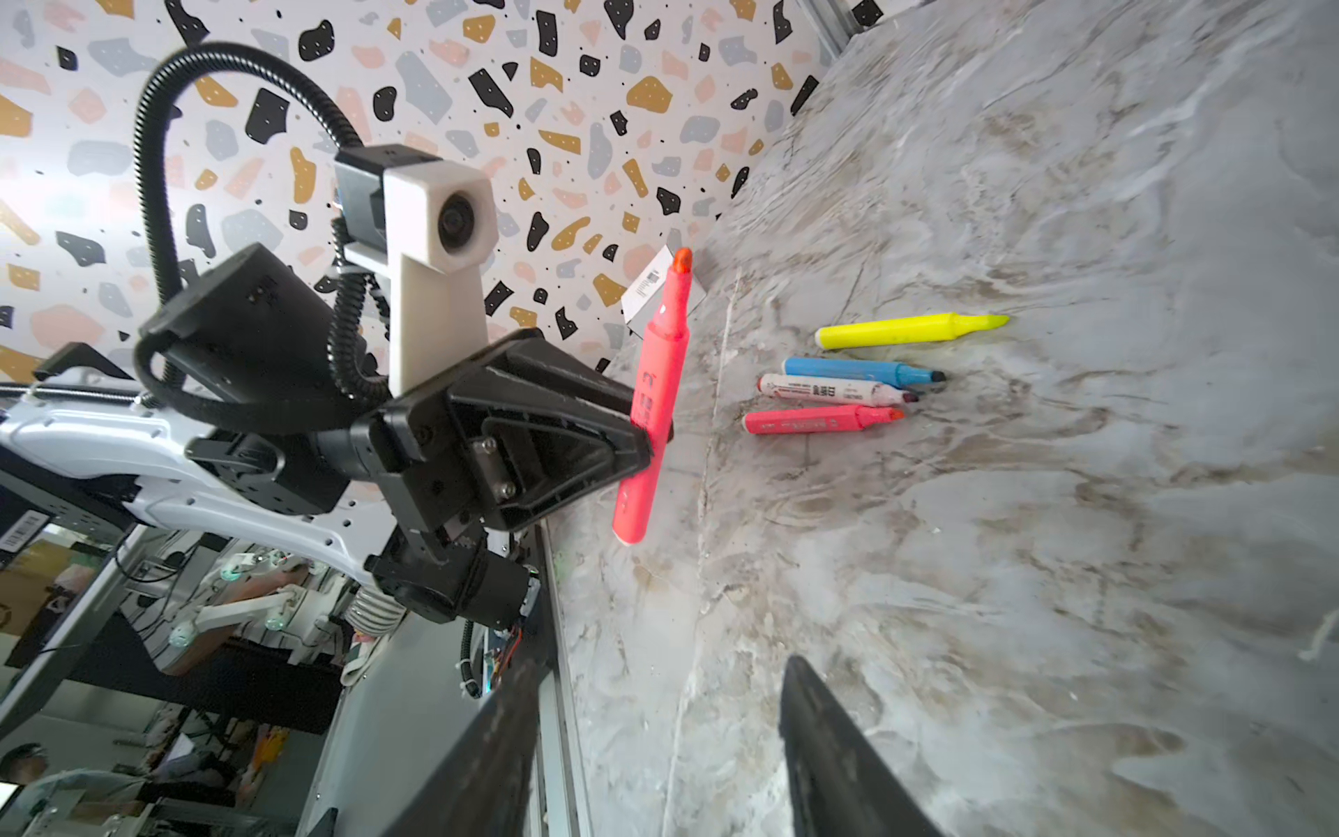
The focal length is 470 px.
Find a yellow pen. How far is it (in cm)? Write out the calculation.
Location: (941, 326)
Endpoints: (815, 340), (1007, 320)
Apparent span = √((1007 - 815)² + (340 - 320)²) = 193 px
Actual span ≈ 11.7 cm
Distance = focal length · actual span / apparent span = 470 · 11.7 / 193 = 28.5 cm
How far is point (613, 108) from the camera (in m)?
0.64
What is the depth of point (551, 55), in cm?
59.9
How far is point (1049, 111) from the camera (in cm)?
31.4
